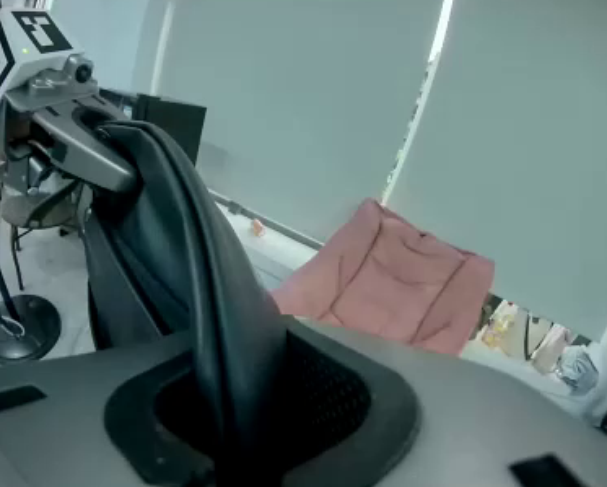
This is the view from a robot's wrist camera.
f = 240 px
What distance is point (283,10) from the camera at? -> 95.7 cm
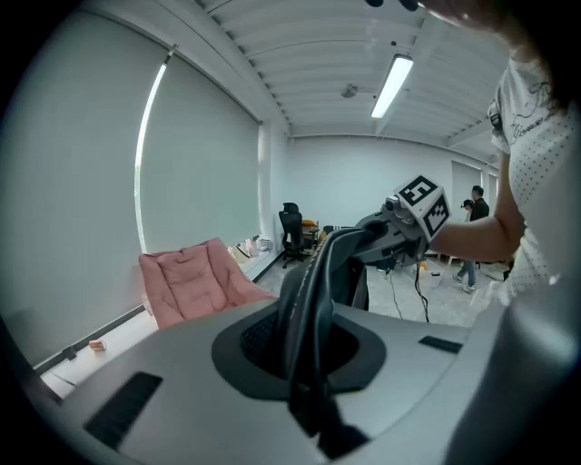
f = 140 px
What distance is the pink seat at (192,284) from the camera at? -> 81.2 cm
